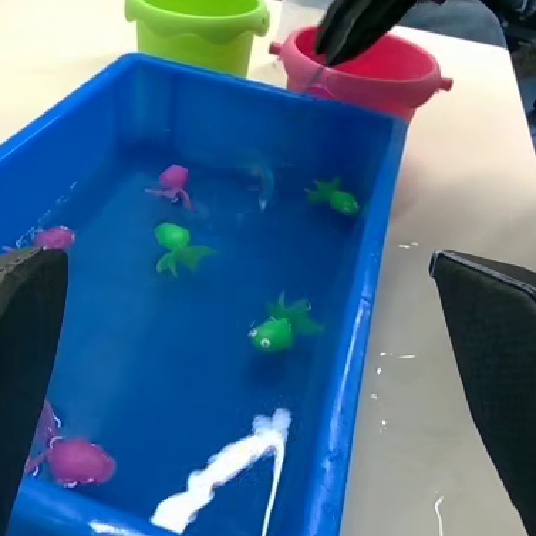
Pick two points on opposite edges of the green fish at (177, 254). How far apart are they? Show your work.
True size ≈ 3.0 cm
Edges: (156, 239), (195, 268)
Apparent size = √((195 - 156)² + (268 - 239)²) = 49 px
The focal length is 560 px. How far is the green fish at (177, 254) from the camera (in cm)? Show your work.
Depth = focal length × true size / apparent size = 560 × 3.0 / 49 = 34.3 cm
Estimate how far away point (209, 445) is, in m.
0.232
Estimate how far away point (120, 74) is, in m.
0.373
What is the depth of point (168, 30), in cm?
42.2
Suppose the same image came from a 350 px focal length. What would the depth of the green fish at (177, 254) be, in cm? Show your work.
Depth = focal length × true size / apparent size = 350 × 3.0 / 49 = 21.4 cm
